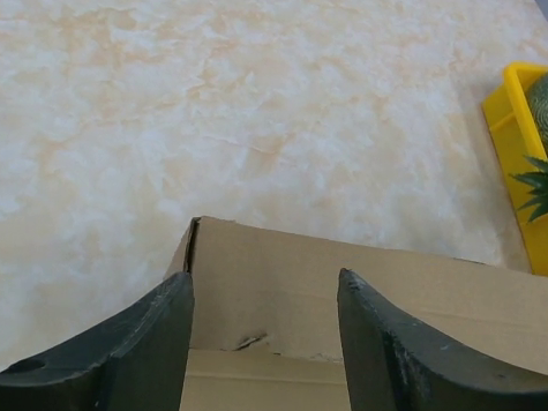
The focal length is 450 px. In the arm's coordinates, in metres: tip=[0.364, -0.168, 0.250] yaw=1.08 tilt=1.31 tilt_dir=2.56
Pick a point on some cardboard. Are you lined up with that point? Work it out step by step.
Cardboard: pixel (263, 282)
Going straight down, the gripper lands at: (228, 316)
Error right in the image ≈ 0.016 m
Error up in the image ≈ 0.017 m
Image right, in the arm's axes = (cos(yaw), sin(yaw)) = (cos(1.08), sin(1.08)) = (0.471, 0.882)
Image up, in the arm's axes = (-sin(yaw), cos(yaw)) = (-0.882, 0.471)
Move = error right * image right + error up * image up = 0.016 * (0.471, 0.882) + 0.017 * (-0.882, 0.471) = (-0.007, 0.022) m
Goal = tip + move = (0.364, -0.168) + (-0.007, 0.022) = (0.357, -0.146) m
Distance to move = sqrt((-0.007)^2 + 0.022^2) = 0.023 m
Lined up (within 0.02 m)? 0.023 >= 0.02, so no
